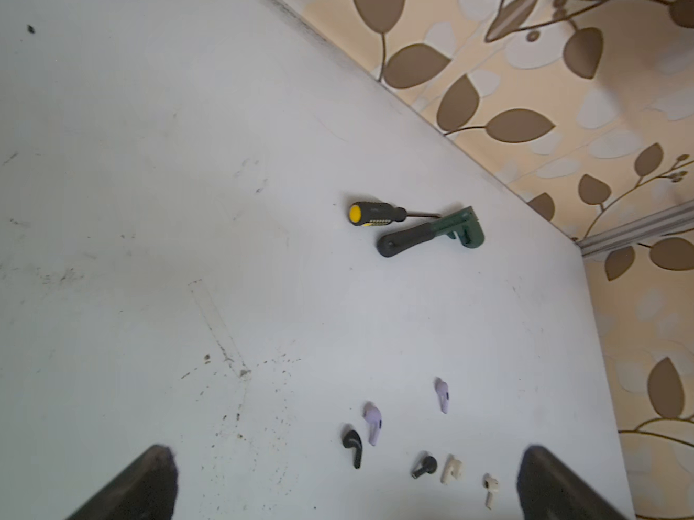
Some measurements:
How far would my fingertips travel in a straight line to get to the screwdriver? (in inches)
13 inches
For the next grasp on the seated cream earbud at 491,482, shift left or shift right?
right
In the direction the gripper is pointing, how far off is the lilac earbud at 372,414? (in inches)
7 inches
How much more must the gripper move forward for its fingers to be level with the seated cream earbud at 491,482? (in inches)
8 inches
Would lining up on the lilac earbud at 372,414 mean heading right? Write 1 for yes and 0 for no.
1
